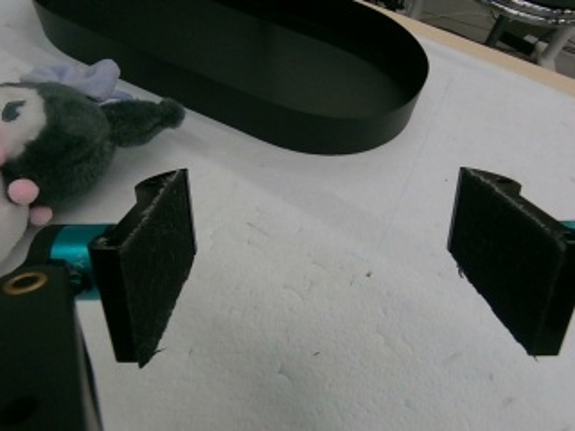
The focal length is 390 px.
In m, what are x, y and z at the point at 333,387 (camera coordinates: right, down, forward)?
(0.019, 0.070, 0.158)

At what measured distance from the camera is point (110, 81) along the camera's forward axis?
0.615ft

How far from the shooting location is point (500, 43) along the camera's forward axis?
167.4 cm

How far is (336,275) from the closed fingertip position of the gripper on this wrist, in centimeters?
8.2

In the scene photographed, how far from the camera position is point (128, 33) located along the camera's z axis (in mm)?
293

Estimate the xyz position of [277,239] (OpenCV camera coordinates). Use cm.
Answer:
(-0.5, 1.2, 19.9)

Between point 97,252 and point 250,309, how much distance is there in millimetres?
110

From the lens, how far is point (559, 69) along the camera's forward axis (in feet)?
5.750

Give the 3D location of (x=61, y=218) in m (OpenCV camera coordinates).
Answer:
(-0.110, 0.001, 0.190)

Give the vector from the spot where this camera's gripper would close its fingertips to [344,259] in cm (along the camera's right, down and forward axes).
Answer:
(1.9, 1.4, 8.4)

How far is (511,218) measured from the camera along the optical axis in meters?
0.088

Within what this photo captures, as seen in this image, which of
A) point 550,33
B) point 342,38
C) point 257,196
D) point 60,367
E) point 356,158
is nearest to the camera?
point 60,367

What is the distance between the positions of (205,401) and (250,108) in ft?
0.512

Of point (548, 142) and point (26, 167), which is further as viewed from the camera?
point (548, 142)

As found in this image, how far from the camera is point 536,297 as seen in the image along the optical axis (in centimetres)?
8.0

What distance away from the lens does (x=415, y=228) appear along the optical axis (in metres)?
0.215

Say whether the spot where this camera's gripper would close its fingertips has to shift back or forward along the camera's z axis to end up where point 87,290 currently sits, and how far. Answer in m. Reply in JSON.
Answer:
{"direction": "back", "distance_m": 0.034}

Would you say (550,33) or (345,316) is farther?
(550,33)

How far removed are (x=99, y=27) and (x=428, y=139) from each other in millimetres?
255

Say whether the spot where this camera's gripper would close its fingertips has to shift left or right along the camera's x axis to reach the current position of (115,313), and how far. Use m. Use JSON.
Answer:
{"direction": "left", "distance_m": 0.043}

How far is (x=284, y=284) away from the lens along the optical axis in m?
0.184

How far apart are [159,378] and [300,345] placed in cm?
5.9

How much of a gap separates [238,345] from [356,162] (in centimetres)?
13.3

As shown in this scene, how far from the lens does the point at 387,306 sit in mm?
184

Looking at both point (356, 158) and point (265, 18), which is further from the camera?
point (265, 18)

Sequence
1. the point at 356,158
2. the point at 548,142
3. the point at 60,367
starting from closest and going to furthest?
1. the point at 60,367
2. the point at 356,158
3. the point at 548,142

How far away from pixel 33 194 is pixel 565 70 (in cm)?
219.7
